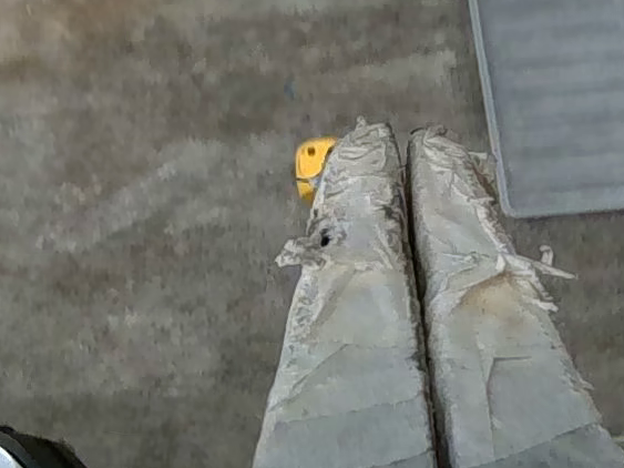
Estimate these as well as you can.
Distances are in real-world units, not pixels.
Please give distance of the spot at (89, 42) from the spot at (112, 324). My estimate is 31.3 cm.
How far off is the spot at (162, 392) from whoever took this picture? Somewhere near 67.1 cm.
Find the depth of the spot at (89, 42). It's roughly 77.9 cm from the lens.
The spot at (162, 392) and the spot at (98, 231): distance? The distance is about 17.3 cm.
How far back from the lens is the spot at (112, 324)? 69.2 cm, roughly.
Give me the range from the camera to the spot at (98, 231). 71.9 cm, roughly.
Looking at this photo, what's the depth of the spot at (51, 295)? The depth is 70.5 cm.
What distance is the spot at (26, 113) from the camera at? 76.2 cm, roughly.
